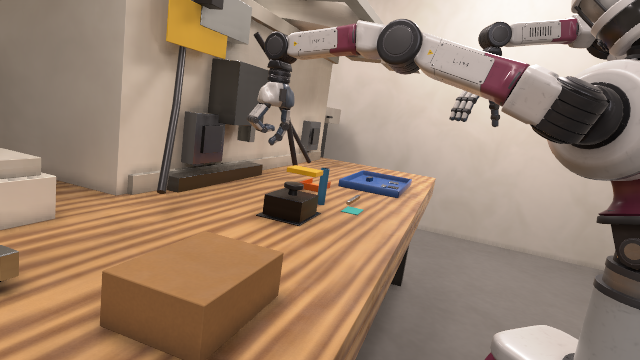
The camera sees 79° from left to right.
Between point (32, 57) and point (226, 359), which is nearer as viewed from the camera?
point (226, 359)

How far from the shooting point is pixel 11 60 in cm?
122.0

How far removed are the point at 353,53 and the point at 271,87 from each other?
22.6cm

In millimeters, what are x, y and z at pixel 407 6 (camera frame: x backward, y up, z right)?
(-3841, 1710, 863)

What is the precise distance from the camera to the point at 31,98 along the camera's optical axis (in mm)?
1209

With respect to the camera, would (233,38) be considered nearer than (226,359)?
No

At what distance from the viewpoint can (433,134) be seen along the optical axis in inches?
153.35

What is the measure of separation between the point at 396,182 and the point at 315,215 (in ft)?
3.137

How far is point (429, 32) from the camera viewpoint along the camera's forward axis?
12.467 ft

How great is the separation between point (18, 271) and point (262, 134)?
138.2cm

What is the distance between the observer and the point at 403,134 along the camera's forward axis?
3.995 m

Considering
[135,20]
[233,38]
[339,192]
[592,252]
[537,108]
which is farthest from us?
[592,252]

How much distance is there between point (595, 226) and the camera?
11.521ft

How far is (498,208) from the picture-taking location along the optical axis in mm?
3769

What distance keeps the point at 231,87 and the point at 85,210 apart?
662 mm

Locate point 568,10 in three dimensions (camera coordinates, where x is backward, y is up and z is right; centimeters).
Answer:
(-339.6, 147.7, 216.6)

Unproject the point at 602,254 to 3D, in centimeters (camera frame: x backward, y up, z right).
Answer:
(-351.8, -67.3, 255.0)

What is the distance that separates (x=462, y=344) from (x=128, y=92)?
186.6cm

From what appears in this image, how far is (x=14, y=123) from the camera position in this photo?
4.094ft

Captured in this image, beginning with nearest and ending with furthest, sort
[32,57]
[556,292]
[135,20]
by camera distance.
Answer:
1. [135,20]
2. [32,57]
3. [556,292]

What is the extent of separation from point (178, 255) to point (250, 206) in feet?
2.110

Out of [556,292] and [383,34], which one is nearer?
[383,34]

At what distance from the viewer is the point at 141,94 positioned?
1.153 m
